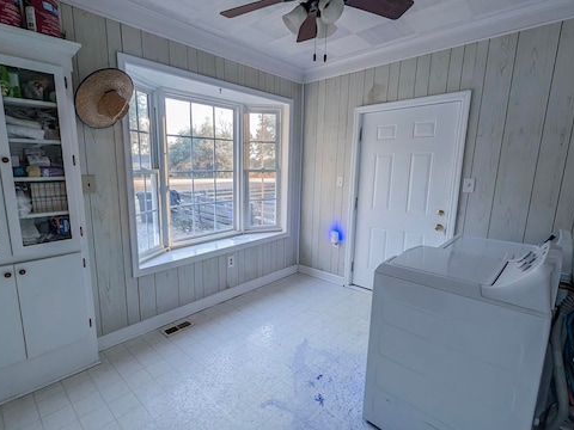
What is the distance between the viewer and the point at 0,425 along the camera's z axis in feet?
4.62

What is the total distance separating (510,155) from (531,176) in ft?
0.69

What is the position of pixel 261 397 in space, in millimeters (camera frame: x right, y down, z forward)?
(-174, 1126, 1802)

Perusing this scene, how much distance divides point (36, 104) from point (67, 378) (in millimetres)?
1760

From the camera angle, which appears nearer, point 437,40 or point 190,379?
point 190,379

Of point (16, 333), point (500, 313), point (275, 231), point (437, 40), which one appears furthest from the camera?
point (275, 231)

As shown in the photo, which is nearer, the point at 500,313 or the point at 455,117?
the point at 500,313

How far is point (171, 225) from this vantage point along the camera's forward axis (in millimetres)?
2853

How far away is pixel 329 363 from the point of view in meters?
2.17

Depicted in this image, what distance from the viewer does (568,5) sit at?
86.4 inches

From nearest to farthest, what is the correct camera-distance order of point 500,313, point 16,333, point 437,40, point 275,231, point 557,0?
point 500,313 < point 16,333 < point 557,0 < point 437,40 < point 275,231

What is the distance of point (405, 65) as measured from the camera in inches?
114

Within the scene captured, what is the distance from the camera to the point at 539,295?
1.21m

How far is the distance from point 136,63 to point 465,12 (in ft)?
7.97

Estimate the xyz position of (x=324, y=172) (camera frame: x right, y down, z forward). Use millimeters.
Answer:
(414, -508, 3575)

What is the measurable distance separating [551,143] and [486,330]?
1.81 m

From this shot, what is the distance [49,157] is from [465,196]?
10.5 ft

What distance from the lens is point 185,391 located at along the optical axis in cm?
178

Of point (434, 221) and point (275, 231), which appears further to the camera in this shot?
point (275, 231)

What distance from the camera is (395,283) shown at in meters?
1.51

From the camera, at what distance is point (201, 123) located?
2982 mm

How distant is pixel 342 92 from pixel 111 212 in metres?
2.63

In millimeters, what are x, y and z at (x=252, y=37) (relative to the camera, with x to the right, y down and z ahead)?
(-322, -1567, 2561)
